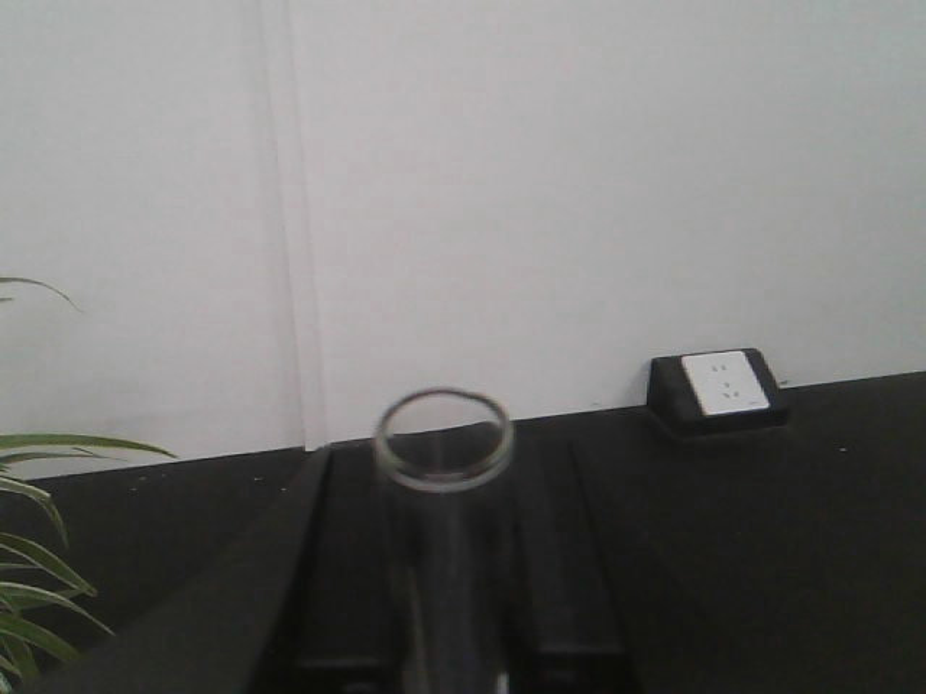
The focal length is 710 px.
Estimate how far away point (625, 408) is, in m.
0.930
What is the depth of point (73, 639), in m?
0.587
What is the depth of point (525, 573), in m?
0.088
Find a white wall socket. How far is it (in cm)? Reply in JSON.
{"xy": [721, 376], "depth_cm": 89.5}
